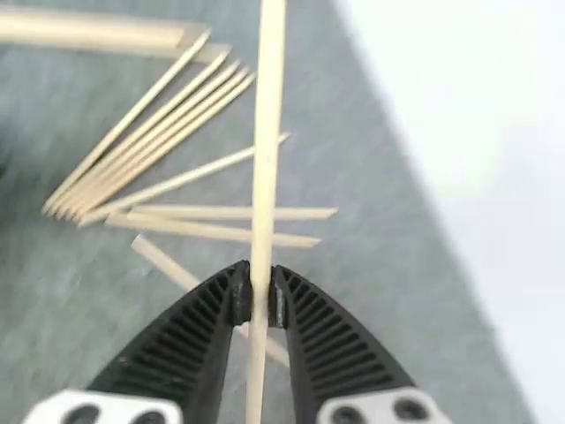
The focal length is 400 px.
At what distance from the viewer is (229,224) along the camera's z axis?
0.387 meters

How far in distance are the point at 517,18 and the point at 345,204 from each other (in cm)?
23.1

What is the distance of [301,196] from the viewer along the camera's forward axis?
1.417 feet

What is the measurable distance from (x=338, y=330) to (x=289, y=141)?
35.3cm

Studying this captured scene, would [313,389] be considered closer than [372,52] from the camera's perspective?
Yes

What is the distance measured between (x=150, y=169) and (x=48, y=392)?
0.191m

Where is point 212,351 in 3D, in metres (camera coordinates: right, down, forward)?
(-0.016, 0.033, 0.094)

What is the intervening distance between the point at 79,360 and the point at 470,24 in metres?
0.417

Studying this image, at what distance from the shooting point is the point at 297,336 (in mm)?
100

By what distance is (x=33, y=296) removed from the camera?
301 mm

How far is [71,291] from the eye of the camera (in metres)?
0.313

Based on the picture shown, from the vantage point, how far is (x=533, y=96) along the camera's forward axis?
33.5 centimetres

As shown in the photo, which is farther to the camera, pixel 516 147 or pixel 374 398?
pixel 516 147

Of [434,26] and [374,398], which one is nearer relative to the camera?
[374,398]

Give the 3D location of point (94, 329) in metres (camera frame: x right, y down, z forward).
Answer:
(-0.143, 0.093, 0.314)

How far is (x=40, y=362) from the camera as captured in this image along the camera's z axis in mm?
293

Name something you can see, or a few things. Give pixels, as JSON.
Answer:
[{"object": "single chopstick", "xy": [267, 132]}]

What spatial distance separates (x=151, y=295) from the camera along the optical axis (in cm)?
33.9
